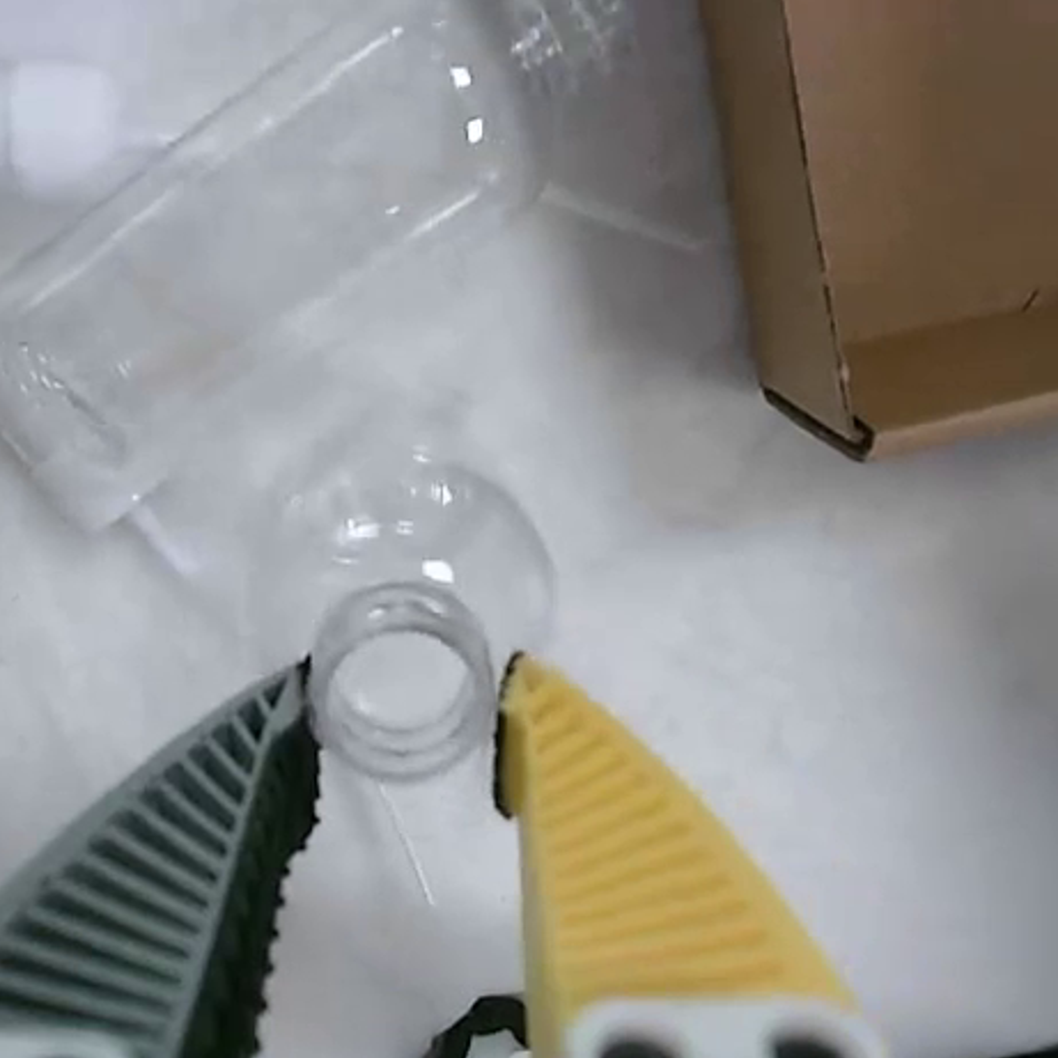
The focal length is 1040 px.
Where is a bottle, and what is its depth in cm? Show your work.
Pixel: (395, 136)
Edge pixels: (225, 107), (355, 273)
Size in the image = sqrt((355 - 225)^2 + (273 - 107)^2) = 211 px
Actual size ≈ 3.6 cm
Depth = focal length * actual size / size in the image = 1040 * 3.6 / 211 = 17.7 cm
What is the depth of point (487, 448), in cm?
20.4
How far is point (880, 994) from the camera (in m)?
0.251
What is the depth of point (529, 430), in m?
0.202
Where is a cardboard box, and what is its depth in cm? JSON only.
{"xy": [932, 141], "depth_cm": 18.1}
